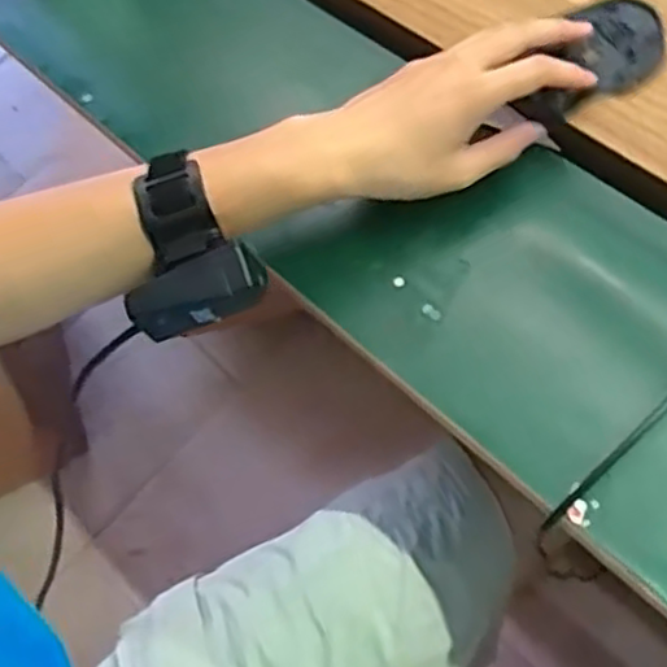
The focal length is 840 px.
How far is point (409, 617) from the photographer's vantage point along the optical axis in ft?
1.90

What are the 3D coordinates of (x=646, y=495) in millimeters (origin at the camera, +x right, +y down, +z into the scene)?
(160, 81, 432)

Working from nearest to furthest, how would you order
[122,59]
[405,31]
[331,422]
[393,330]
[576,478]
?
[576,478]
[393,330]
[405,31]
[122,59]
[331,422]

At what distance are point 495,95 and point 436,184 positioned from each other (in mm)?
61

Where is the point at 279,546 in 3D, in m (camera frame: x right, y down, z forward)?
(-0.034, 0.144, 0.630)

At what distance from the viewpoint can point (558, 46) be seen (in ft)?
1.57

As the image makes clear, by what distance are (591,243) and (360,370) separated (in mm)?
768

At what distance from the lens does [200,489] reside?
1292mm

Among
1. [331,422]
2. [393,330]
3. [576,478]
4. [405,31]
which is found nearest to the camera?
[576,478]

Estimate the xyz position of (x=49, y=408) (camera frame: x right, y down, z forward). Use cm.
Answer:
(-38.5, 9.3, 125.5)

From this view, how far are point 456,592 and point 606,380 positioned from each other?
20.7 centimetres

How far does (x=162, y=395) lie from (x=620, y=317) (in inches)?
36.08

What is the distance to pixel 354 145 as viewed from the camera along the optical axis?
17.95 inches

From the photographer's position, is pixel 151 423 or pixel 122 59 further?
pixel 151 423

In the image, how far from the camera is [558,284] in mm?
476

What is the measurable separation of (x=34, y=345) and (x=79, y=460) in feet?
0.68

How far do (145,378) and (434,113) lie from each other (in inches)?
35.52

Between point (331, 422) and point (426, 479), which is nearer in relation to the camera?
point (426, 479)

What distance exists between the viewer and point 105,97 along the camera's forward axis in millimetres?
609

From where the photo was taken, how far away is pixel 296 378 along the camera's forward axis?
1.25 metres

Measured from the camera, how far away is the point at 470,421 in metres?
0.46

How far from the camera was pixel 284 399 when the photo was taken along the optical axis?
1261 millimetres

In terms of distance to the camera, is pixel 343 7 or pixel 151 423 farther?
pixel 151 423
